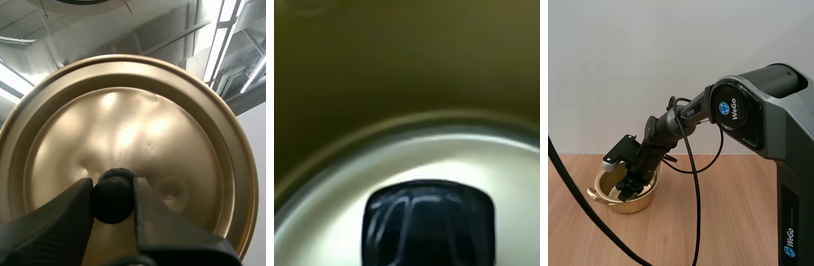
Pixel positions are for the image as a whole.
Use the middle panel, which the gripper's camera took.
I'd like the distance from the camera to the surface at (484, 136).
150 mm

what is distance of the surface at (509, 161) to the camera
147 mm

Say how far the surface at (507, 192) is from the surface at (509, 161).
9 mm

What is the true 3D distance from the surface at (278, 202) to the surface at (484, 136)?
60 mm

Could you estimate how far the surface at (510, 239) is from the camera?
140 mm

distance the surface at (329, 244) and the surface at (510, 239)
50 mm

